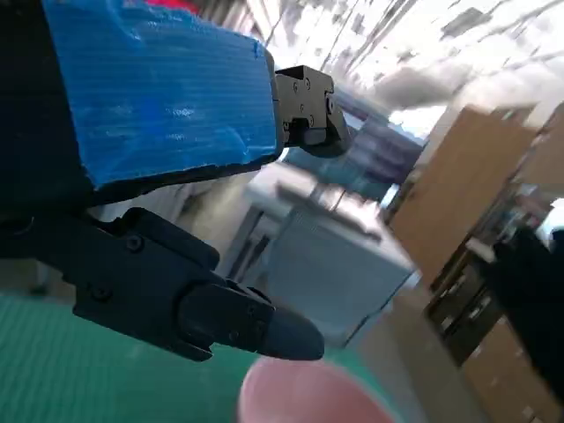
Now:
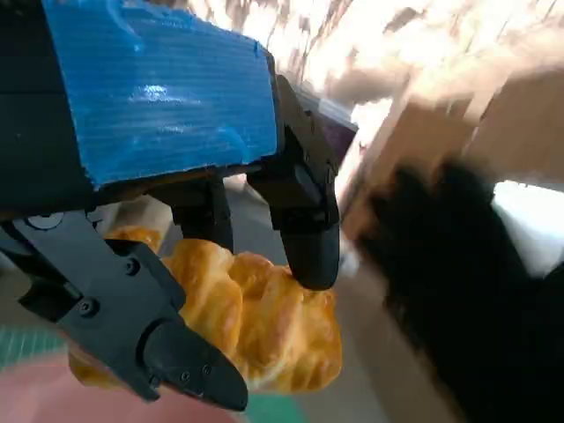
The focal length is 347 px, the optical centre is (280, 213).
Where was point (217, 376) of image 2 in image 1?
on the gripper
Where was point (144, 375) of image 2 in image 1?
on the gripper
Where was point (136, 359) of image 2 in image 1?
on the gripper
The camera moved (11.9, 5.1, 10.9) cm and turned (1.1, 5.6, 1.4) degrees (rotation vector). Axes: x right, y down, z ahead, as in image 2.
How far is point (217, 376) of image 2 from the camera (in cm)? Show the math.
In image 1: it moves with the camera, so can't triangulate
Depth by eye ~ 9.1 cm
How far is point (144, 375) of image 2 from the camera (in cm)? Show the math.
In image 1: it moves with the camera, so can't triangulate
Depth by eye ~ 7.5 cm
